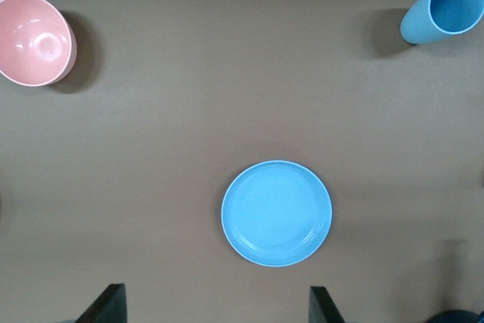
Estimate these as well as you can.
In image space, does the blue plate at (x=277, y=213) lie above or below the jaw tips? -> Above
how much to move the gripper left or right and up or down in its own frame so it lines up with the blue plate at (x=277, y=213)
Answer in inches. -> Right by 3.2 inches / down by 2.0 inches
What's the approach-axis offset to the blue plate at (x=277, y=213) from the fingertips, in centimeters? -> Roughly 40.7 centimeters
